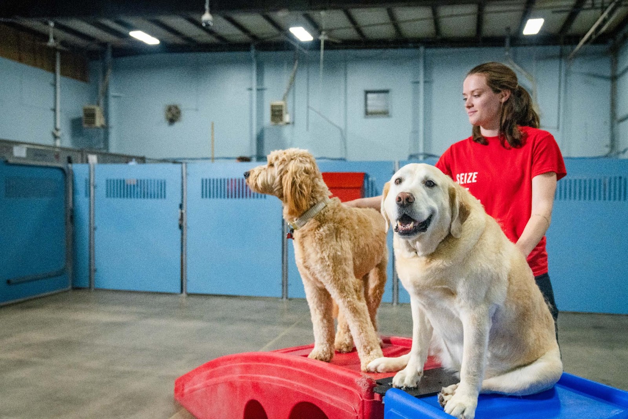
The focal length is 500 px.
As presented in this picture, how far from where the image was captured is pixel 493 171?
6.13ft

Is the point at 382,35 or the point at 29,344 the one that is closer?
the point at 29,344

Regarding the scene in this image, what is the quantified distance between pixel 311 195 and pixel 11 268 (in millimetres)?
4871

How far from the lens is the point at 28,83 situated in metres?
10.1

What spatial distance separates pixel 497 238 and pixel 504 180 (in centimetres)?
50

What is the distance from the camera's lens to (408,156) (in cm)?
1048

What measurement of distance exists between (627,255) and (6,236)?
666cm

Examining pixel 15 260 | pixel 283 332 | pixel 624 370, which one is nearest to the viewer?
pixel 624 370

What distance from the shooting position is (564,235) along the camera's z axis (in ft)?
16.9

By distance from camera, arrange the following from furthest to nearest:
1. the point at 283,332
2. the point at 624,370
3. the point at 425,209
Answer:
1. the point at 283,332
2. the point at 624,370
3. the point at 425,209

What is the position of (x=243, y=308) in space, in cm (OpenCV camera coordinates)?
(-77, 109, 551)

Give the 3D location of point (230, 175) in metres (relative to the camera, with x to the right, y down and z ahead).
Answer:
(-1.00, -0.41, 6.01)

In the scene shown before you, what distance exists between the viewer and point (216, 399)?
2695 millimetres

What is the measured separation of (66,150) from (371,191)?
169 inches

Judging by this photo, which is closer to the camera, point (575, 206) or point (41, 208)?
point (575, 206)

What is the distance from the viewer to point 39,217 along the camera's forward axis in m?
6.09

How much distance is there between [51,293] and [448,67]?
833cm

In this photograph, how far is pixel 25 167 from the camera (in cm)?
582

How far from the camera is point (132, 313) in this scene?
5.30m

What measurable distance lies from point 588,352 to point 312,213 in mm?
2997

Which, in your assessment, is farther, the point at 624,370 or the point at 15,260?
the point at 15,260

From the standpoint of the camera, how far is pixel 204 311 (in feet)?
17.7

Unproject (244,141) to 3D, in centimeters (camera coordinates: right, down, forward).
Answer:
(-153, -149, 1104)
